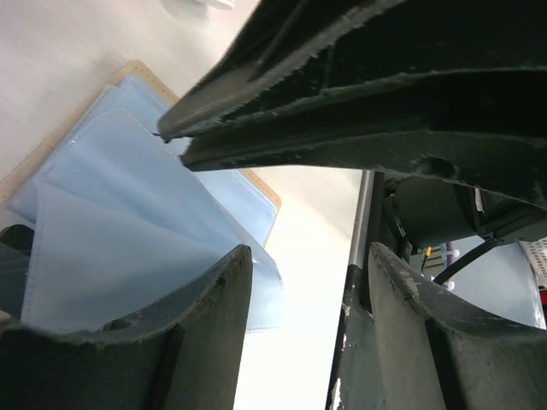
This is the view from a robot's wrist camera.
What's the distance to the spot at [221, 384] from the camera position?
about 99 millimetres
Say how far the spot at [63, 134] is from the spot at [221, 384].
about 110 millimetres
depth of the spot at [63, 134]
about 147 millimetres
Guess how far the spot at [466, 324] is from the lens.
about 68 millimetres
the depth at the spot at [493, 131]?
about 67 millimetres
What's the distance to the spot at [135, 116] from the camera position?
about 169 millimetres
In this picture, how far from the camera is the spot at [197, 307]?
about 86 millimetres
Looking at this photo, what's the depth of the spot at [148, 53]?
about 186 millimetres
